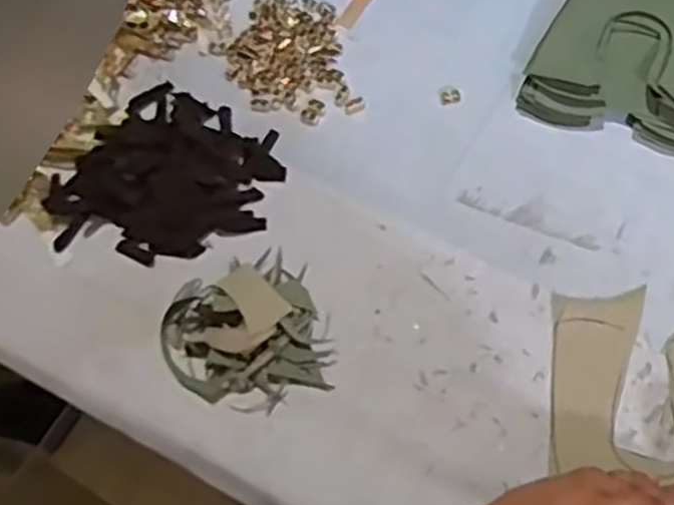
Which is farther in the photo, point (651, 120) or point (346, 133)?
point (346, 133)

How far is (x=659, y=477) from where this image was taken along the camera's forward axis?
1.730 ft

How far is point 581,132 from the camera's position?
640 mm

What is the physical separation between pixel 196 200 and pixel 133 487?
888 mm

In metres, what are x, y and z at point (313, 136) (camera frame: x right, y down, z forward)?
(-0.017, -0.101, 0.703)

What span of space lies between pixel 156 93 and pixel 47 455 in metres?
0.897

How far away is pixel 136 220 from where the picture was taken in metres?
0.686

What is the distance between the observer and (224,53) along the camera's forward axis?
0.752 meters

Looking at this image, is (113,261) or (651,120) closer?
(651,120)

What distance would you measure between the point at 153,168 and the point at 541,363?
0.340 metres

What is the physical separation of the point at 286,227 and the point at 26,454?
95.6 cm

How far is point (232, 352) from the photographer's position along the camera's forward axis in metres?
0.617

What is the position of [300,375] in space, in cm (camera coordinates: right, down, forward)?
(-2.0, 8.7, 61.8)

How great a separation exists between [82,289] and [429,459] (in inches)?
11.96

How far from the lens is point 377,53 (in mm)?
720

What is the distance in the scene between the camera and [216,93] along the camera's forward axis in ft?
2.412

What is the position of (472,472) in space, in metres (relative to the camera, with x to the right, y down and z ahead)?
(0.098, 0.154, 0.573)

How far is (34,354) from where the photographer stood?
680 millimetres

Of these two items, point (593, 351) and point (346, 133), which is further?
point (346, 133)

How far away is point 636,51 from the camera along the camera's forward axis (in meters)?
0.636

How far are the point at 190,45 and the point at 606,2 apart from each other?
379 mm
